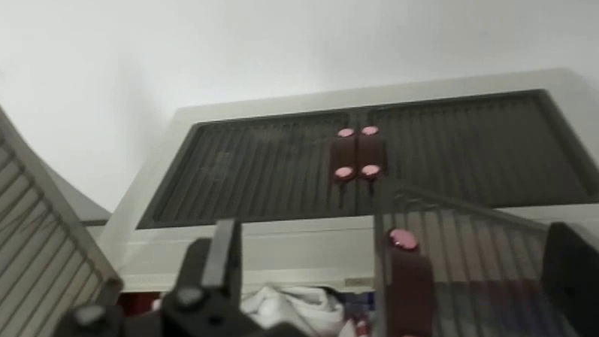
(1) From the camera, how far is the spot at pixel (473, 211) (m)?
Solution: 0.428 m
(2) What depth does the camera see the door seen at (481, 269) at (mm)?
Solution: 392 mm
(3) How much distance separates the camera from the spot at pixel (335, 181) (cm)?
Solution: 51.8 cm
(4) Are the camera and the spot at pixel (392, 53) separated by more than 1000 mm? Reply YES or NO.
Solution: NO
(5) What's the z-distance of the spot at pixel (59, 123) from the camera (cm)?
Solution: 74.4 cm
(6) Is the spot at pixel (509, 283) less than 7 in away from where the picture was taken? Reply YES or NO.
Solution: NO
